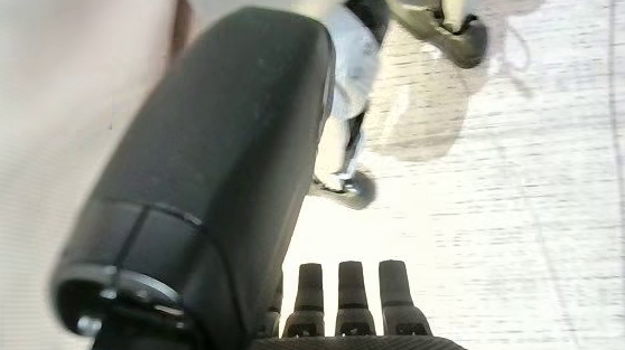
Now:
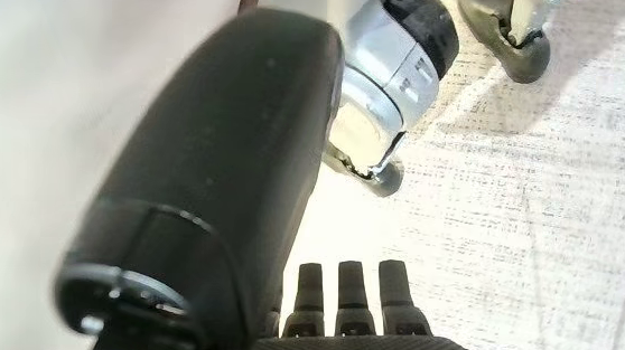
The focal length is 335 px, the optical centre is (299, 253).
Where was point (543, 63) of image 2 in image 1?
[483, 45]
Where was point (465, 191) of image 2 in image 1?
[443, 183]
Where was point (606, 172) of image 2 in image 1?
[573, 133]
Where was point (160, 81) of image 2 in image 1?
[96, 116]
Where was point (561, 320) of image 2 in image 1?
[580, 289]
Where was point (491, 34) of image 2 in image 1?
[428, 28]
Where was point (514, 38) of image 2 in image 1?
[452, 25]
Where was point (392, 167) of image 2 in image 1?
[362, 175]
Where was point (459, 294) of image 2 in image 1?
[469, 289]
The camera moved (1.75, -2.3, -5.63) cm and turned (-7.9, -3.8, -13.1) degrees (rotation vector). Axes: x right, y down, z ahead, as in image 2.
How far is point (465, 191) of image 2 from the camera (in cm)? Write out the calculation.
Same point in image 1: (443, 183)
Lens distortion: small
With the camera's turn undone = (443, 183) rotated by (7.9, 3.8, 13.1) degrees = (494, 170)
Shift in x = 494 - 465 = 29 px
Pixels from centre = 494 - 299 = 195 px
Depth = (focal length * move right - pixels from centre * move ahead) / shift = (335 * 1.75 - 195 * (-5.63)) / 29 = (586.25 - (-1097.85)) / 29 = 1684.1 / 29 = 58.1 cm
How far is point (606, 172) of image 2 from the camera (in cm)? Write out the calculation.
Same point in image 1: (573, 133)
Lens distortion: small
With the camera's turn undone = (573, 133) rotated by (7.9, 3.8, 13.1) degrees = (656, 146)
Shift in x = 656 - 606 = 50 px
Pixels from centre = 656 - 299 = 357 px
Depth = (focal length * move right - pixels from centre * move ahead) / shift = (335 * 1.75 - 357 * (-5.63)) / 50 = (586.25 - (-2009.91)) / 50 = 2596.16 / 50 = 51.9 cm
